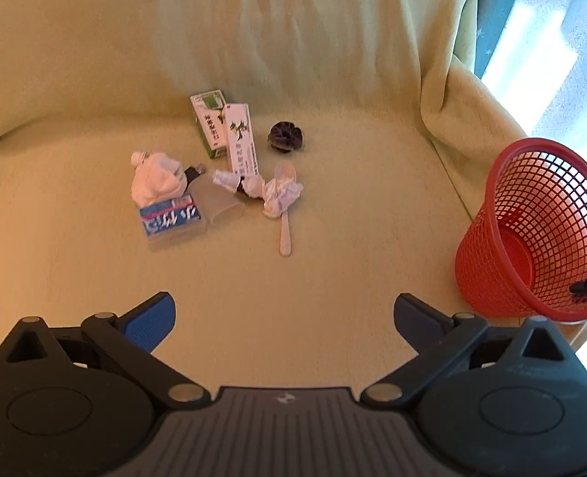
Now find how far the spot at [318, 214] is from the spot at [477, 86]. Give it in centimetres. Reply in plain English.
Just about 40 cm.
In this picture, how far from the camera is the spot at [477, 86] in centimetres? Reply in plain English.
It's about 54 cm away.
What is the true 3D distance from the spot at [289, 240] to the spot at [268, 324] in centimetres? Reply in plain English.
It comes to 13 cm.
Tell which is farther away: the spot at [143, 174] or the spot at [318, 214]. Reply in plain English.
It's the spot at [318, 214].
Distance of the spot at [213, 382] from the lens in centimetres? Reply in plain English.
Roughly 36 cm.
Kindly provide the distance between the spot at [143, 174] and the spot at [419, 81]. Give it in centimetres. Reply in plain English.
Close to 52 cm.
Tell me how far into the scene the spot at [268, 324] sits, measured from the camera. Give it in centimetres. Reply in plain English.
41 cm from the camera.
